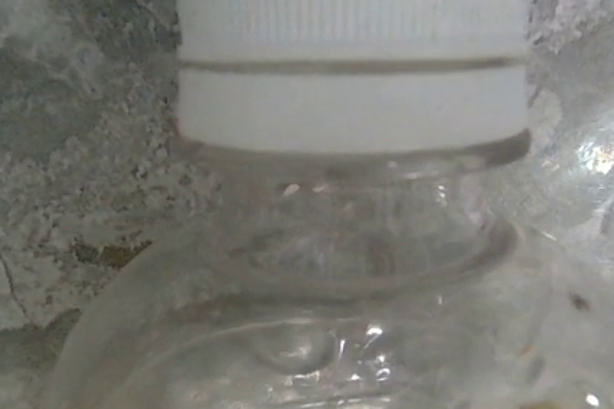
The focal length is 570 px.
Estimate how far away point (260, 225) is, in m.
0.086
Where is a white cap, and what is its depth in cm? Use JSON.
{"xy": [352, 15], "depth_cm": 7.0}
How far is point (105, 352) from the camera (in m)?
0.084
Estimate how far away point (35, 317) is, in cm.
8.6
